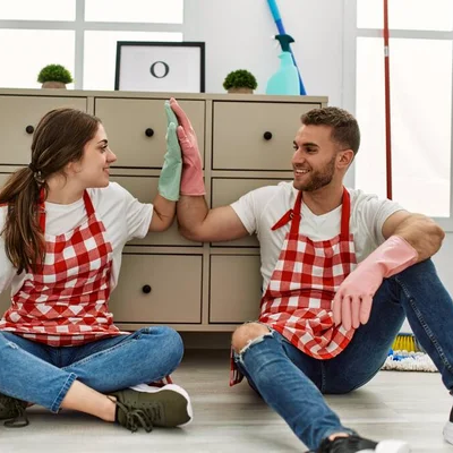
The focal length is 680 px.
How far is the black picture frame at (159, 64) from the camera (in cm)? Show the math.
Opposite edges: (115, 65), (205, 67)
Real size across the view ≈ 35.0 cm
Size in pixels = √((205 − 115)² + (67 − 65)²) = 90 px
Distance = focal length × real size / size in pixels = 680 × 35.0 / 90 = 264.4 cm
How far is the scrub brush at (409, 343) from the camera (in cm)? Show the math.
Opposite edges: (391, 348), (423, 351)
Real size across the view ≈ 12.0 cm
Size in pixels = √((423 − 391)² + (351 − 348)²) = 32 px
Distance = focal length × real size / size in pixels = 680 × 12.0 / 32 = 255.0 cm
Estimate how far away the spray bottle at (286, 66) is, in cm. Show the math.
Opposite edges: (284, 33), (283, 95)
Real size across the view ≈ 21.7 cm
Size in pixels = √((284 − 283)² + (95 − 33)²) = 62 px
Distance = focal length × real size / size in pixels = 680 × 21.7 / 62 = 238.0 cm
